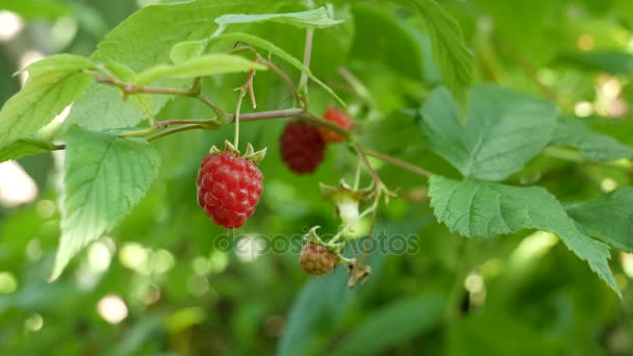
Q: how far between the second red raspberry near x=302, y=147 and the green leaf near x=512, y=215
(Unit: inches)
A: 4.1 inches
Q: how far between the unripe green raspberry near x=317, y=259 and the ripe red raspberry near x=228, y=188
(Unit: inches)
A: 1.4 inches
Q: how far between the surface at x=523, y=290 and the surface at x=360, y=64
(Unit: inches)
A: 6.4 inches
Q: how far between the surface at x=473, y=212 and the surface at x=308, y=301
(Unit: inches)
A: 8.3 inches
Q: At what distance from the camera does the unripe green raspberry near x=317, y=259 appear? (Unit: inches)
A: 11.4 inches
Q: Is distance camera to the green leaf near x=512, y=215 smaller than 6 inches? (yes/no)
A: no
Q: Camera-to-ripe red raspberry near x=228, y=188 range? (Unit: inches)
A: 10.6 inches
